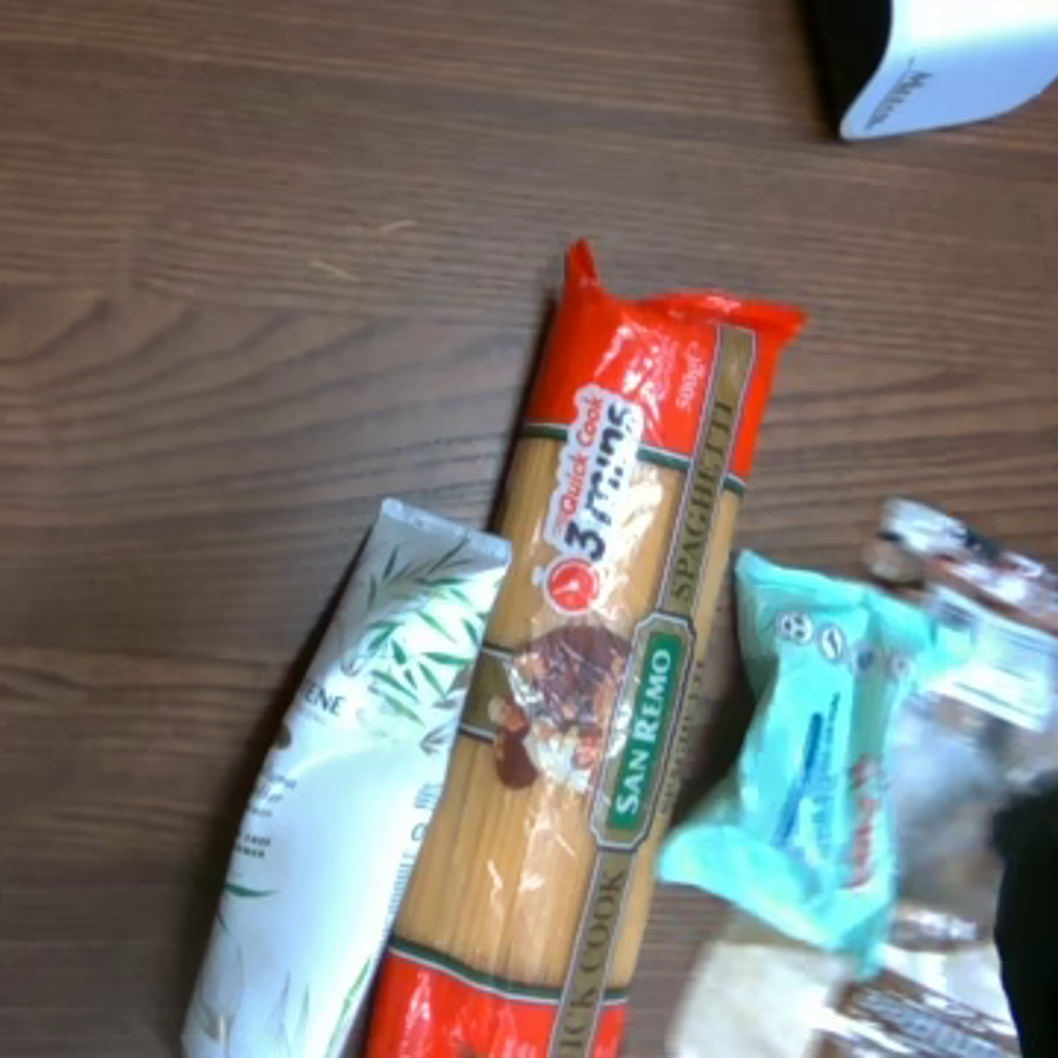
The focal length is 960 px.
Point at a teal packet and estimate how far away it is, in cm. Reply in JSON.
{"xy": [780, 847], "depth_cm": 31.1}
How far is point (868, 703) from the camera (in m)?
0.33
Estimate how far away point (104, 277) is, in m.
0.33
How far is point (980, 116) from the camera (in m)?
0.38
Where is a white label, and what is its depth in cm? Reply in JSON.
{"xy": [1009, 677], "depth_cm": 34.8}
